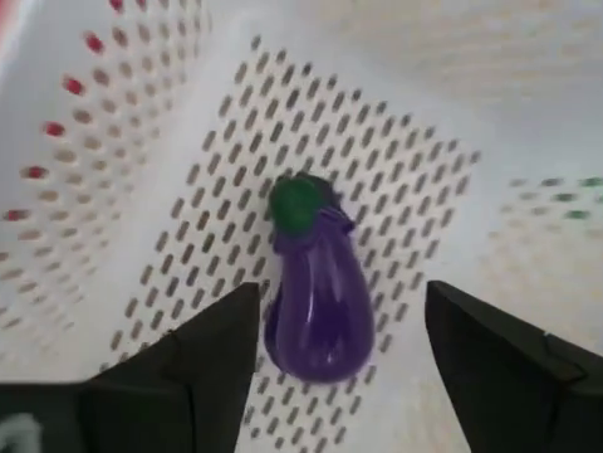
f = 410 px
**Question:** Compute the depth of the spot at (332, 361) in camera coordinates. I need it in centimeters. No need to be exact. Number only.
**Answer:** 13

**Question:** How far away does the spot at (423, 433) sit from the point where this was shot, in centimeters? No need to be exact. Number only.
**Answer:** 16

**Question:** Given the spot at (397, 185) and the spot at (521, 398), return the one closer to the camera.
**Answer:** spot at (521, 398)

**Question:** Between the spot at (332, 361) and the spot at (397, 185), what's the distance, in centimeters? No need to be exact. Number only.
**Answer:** 7

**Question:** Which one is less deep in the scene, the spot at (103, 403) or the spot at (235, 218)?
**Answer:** spot at (103, 403)

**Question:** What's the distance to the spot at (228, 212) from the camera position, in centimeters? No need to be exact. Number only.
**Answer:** 15

